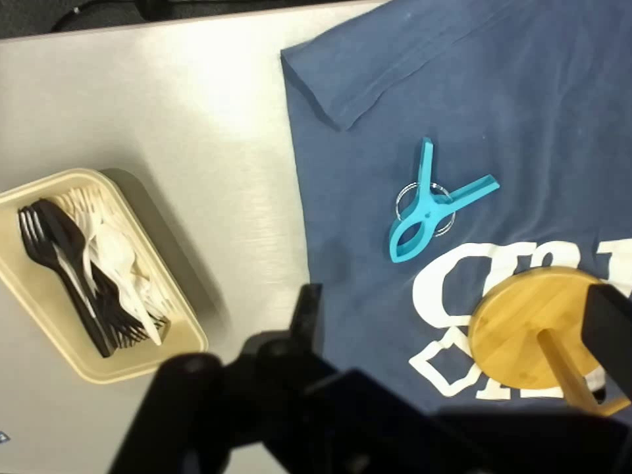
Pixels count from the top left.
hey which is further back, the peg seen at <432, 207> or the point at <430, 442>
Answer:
peg seen at <432, 207>
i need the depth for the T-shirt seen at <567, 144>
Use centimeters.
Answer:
42.0
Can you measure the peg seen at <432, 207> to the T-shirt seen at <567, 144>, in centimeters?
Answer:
13.3
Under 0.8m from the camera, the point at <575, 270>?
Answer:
yep
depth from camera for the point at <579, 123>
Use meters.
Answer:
0.411
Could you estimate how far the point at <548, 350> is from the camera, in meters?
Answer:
0.472
